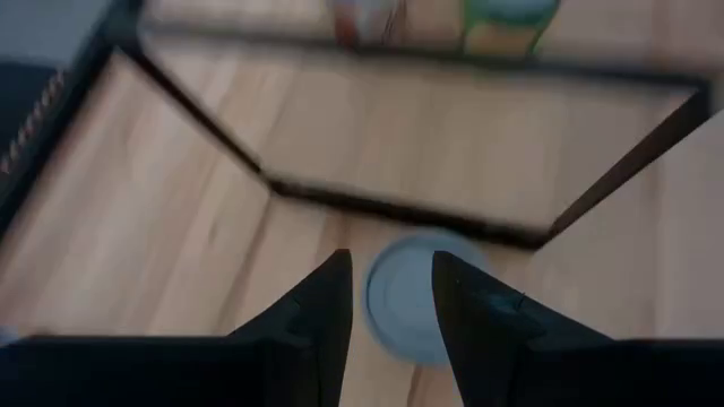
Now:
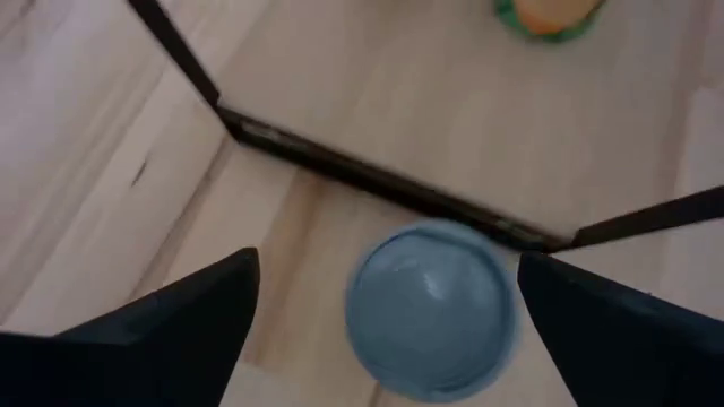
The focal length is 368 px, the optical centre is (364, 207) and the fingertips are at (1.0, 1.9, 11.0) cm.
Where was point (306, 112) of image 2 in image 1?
[326, 165]
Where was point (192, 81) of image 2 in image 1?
[242, 159]
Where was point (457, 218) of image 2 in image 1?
[458, 228]
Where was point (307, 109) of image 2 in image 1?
[327, 163]
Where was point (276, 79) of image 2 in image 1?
[302, 145]
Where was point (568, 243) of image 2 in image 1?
[546, 234]
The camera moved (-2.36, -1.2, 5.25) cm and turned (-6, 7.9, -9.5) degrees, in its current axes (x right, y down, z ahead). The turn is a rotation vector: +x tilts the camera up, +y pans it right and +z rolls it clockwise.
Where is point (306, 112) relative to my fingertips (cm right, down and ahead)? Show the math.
Match in image 1: (326, 165)
Lens distortion: small
Corrected for the turn = (326, 165) rotated by (6, -7.9, 9.5) degrees = (284, 114)
Parallax in x = 284 - 306 = -22 px
Pixels from centre = 284 - 364 = -80 px
Depth = (focal length * move right - pixels from centre * move ahead) / parallax = (368 * (-2.36) - (-80) * 5.25) / (-22) = (-868.48 - (-420)) / (-22) = -448.48 / (-22) = 20.4 cm
Right of the camera = (x - centre x) * depth / focal length = (306 - 364) * 20.4 / 368 = -3.2 cm
Down from the camera = (y - centre y) * depth / focal length = (112 - 207) * 20.4 / 368 = -5.3 cm
Offset = (right, down, depth) - fingertips = (-3.2, -5.3, 20.4) - (1.0, 1.9, 11.0) = (-4.2, -7.2, 9.4) cm
Is that point where the fingertips would close? no
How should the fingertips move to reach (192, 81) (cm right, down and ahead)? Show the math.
Match in image 1: (242, 159)
Lens distortion: small
Corrected for the turn = (242, 159) rotated by (6, -7.9, 9.5) degrees = (193, 90)
Parallax in y = 90 - 81 = 9 px, too small to triangulate
Estimated depth ~ 16.5 cm
Right of the camera = (x - centre x) * depth / focal length = (192 - 364) * 16.5 / 368 = -7.7 cm
Down from the camera = (y - centre y) * depth / focal length = (81 - 207) * 16.5 / 368 = -5.6 cm
Offset = (right, down, depth) - fingertips = (-7.7, -5.6, 16.5) - (1.0, 1.9, 11.0) = (-8.7, -7.5, 5.5) cm
Is that point where the fingertips would close? no
